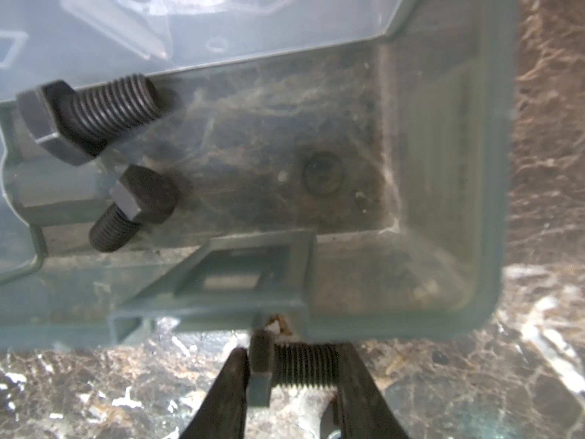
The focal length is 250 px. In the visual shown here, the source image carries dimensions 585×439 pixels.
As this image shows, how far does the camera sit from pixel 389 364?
0.331 ft

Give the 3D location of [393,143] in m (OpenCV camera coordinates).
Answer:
(0.033, -0.023, 0.081)

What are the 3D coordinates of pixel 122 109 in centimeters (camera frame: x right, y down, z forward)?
(-5.3, -3.2, 7.7)

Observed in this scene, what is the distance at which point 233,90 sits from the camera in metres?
0.085

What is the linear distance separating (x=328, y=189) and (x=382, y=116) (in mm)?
28

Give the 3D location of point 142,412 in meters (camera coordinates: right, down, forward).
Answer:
(-0.071, 0.085, 0.117)

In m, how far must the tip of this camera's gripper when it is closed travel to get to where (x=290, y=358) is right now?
0.002

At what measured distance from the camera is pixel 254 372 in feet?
0.275

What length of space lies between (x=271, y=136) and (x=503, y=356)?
118mm

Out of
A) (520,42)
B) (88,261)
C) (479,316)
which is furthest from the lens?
(88,261)

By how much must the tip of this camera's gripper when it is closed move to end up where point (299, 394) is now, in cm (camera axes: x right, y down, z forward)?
(0.2, 2.1, 1.2)

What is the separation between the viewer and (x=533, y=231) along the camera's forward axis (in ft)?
0.283

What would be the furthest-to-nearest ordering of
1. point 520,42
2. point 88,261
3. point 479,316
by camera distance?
point 88,261 > point 520,42 > point 479,316

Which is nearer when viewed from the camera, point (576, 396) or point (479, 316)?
point (479, 316)

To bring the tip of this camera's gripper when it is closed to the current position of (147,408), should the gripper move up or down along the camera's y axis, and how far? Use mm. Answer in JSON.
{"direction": "down", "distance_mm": 33}

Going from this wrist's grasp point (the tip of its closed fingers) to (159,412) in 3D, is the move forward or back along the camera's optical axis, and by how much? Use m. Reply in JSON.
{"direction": "forward", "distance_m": 0.021}

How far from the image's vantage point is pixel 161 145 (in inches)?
3.61

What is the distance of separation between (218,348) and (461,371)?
0.100 metres

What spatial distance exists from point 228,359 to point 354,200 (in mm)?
67

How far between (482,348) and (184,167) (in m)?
0.132

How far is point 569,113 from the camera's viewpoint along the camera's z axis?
79 mm

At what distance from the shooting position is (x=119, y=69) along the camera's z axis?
0.078m

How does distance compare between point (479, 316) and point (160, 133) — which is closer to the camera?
point (479, 316)

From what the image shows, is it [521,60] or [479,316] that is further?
[521,60]

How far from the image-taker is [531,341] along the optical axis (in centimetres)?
9.4

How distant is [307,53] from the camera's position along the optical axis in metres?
0.081

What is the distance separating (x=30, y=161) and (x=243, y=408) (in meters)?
0.118
